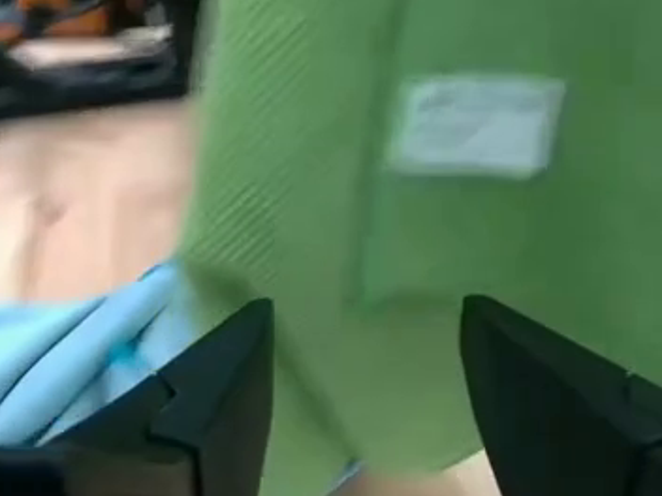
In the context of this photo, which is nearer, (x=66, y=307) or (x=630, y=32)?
(x=630, y=32)

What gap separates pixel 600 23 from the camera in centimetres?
10.7

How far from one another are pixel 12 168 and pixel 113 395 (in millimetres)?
283

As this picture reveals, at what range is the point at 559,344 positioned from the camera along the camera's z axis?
0.280 feet

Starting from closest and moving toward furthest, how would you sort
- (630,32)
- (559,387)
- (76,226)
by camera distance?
(559,387) < (630,32) < (76,226)

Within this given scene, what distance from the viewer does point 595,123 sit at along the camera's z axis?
0.114m

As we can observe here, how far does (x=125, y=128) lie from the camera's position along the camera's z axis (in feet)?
1.634

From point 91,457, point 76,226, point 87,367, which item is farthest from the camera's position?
point 76,226

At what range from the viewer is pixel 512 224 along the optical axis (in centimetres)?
12.2

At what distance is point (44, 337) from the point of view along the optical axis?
0.277 metres

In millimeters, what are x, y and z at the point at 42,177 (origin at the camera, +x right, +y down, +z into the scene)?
(-215, -52, 441)

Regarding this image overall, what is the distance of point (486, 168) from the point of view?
0.118m

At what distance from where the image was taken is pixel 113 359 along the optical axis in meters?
0.256

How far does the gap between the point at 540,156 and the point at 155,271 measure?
0.226m

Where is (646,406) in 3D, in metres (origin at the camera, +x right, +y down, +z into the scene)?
(0.034, 0.017, 0.068)

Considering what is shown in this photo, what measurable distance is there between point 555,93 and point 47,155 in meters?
0.444

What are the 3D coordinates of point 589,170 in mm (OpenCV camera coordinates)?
(49, -15, 117)

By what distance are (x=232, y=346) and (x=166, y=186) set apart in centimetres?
36.8

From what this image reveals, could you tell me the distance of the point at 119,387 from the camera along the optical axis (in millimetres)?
246

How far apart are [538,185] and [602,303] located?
0.028 meters

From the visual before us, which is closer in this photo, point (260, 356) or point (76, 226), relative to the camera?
point (260, 356)

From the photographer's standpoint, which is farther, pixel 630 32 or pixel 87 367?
pixel 87 367
